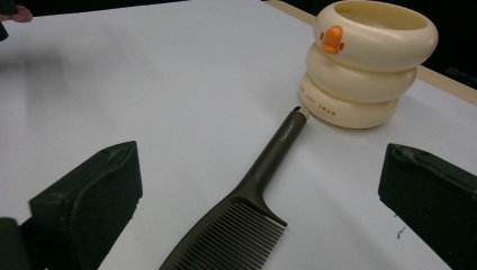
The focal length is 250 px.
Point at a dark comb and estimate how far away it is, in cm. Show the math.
Pixel: (248, 207)
Edge pixels: (232, 191), (281, 234)
Size in the image = √((281 − 232)² + (234 − 191)²) = 65 px
True size ≈ 4.4 cm
Depth = focal length × true size ÷ size in the image = 250 × 4.4 ÷ 65 = 16.9 cm
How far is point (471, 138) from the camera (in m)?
0.246
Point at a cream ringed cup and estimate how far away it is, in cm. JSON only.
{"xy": [365, 68], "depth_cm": 20.1}
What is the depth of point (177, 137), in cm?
23.2
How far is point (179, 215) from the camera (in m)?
0.176
